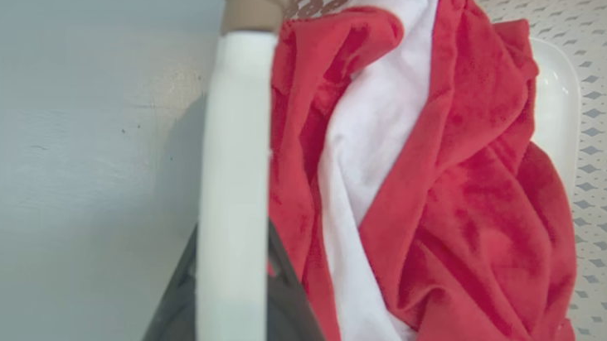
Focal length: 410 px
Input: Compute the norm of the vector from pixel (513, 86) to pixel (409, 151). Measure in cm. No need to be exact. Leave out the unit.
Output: 5
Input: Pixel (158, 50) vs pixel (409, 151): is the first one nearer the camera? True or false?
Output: False
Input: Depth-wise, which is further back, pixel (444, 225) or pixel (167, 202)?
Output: pixel (167, 202)
